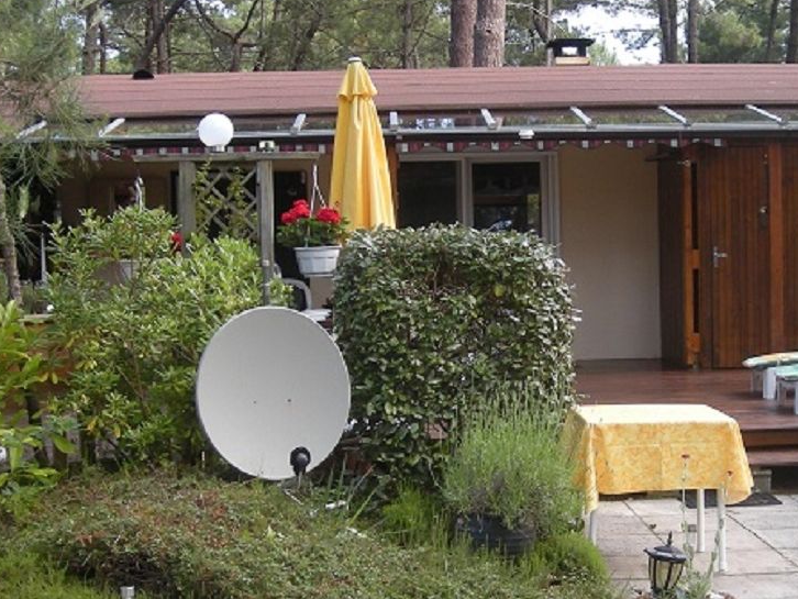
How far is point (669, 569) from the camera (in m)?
5.059
